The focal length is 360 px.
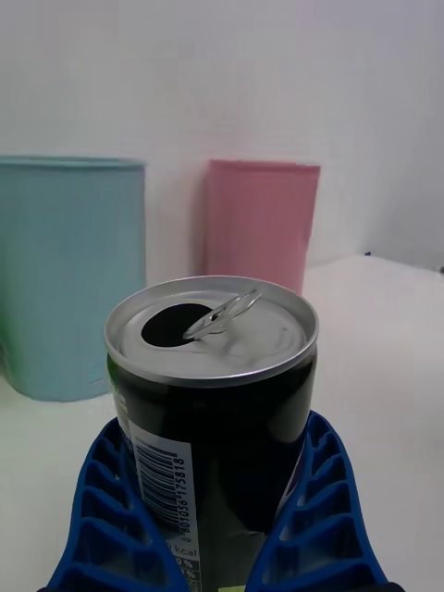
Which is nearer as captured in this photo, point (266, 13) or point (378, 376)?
point (378, 376)

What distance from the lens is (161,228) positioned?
0.536 m

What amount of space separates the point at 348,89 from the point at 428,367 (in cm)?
53.3

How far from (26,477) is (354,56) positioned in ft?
2.642

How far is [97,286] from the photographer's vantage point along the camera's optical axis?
0.327 metres

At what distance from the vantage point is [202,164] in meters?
0.543

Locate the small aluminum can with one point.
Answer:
[213, 370]

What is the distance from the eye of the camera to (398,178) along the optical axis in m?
0.893

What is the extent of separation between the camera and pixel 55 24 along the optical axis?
378 millimetres

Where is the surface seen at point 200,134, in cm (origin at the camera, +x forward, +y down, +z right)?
(52.4, -23.7, -3.0)

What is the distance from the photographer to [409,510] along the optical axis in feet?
0.867

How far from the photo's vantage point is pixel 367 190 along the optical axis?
2.729 ft

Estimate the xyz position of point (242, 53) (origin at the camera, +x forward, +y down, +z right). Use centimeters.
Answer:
(52.2, -35.5, 3.2)

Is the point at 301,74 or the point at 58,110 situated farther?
the point at 301,74

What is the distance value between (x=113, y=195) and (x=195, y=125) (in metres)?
0.269

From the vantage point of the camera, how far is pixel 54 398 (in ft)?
1.176

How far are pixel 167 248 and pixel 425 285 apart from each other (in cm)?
54.4

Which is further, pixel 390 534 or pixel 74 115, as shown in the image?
pixel 74 115
